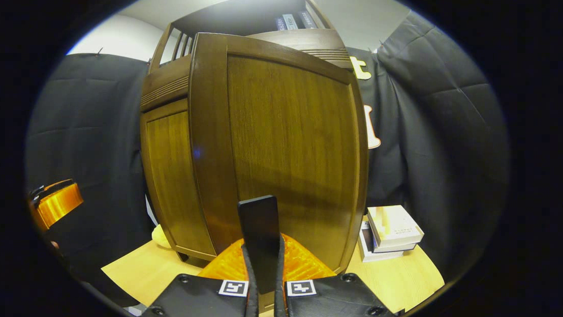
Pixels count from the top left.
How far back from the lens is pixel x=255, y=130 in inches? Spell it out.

seven inches

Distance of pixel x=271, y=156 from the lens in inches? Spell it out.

eight inches

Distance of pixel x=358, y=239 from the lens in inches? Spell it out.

twenty-one inches

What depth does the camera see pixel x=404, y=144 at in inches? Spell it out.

thirty-two inches

